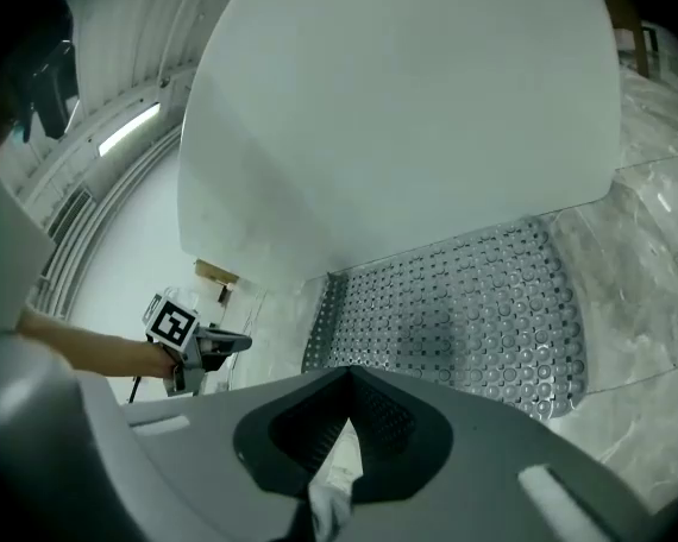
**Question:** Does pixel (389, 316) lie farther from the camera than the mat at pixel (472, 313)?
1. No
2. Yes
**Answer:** 2

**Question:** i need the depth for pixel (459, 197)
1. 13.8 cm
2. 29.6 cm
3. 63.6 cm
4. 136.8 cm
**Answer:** 2

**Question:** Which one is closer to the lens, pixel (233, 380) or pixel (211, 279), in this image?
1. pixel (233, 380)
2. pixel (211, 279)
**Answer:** 1

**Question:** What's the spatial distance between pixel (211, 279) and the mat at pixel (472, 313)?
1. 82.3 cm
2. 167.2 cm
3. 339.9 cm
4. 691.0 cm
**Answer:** 3

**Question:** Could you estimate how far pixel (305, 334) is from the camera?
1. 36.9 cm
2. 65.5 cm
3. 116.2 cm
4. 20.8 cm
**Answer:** 2

